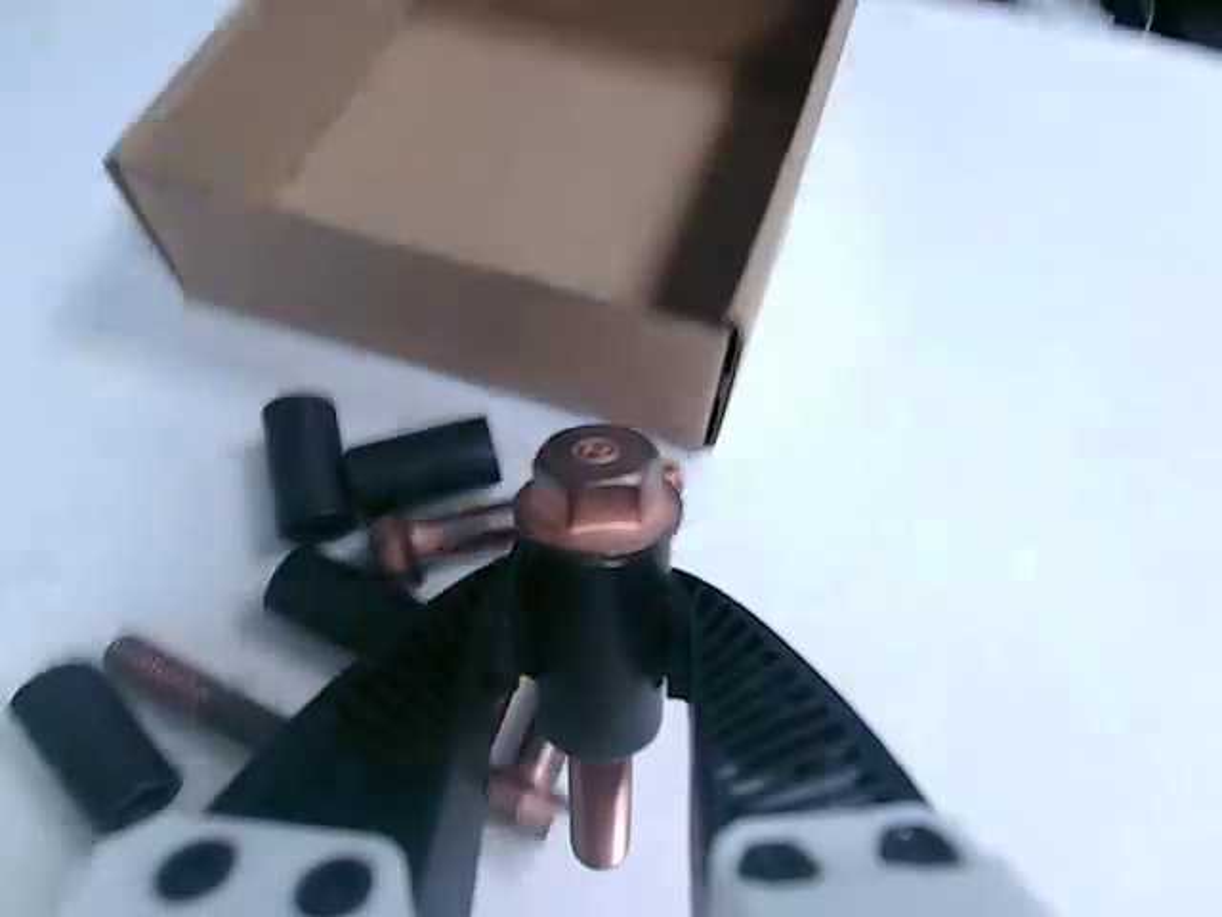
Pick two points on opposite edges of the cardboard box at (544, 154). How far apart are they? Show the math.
Real size ≈ 15.8 cm
Endpoints: (199, 50), (781, 226)
Apparent size = √((781 - 199)² + (226 - 50)²) = 608 px
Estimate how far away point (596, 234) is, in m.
0.266
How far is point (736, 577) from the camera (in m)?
0.209
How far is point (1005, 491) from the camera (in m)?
0.226
